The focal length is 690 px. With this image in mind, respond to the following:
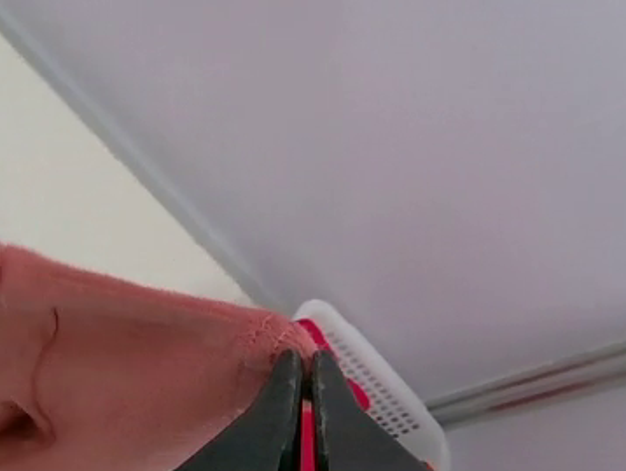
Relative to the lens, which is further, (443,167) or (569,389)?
(569,389)

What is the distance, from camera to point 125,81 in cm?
70.3

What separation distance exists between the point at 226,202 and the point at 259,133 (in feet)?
0.33

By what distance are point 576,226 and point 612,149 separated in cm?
8.4

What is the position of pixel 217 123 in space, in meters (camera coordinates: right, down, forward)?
(-0.096, -0.112, 0.696)

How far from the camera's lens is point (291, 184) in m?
0.71

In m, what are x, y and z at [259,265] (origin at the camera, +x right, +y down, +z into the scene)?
(-0.062, 0.035, 0.793)

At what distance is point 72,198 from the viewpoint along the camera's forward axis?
66.1 centimetres

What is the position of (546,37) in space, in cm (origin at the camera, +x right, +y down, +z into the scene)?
(18.4, -15.5, 54.4)

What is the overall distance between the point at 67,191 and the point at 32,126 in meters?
0.07

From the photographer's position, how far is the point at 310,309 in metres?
0.69

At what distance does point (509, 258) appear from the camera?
0.67 m

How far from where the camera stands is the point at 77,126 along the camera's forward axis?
2.304 feet

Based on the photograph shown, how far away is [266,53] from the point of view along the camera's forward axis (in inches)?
24.89

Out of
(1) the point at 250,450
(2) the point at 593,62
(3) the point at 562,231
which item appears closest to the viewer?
(1) the point at 250,450

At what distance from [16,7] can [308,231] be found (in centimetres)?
37.0

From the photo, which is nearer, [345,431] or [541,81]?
[345,431]

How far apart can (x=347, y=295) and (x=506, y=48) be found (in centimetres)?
32.9

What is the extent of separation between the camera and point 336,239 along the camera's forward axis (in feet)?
2.40

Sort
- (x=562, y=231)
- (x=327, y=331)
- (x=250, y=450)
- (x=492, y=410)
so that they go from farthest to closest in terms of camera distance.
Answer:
(x=492, y=410)
(x=327, y=331)
(x=562, y=231)
(x=250, y=450)

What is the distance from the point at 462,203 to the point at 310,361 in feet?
1.79

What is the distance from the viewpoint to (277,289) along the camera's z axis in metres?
0.81

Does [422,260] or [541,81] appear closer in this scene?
[541,81]
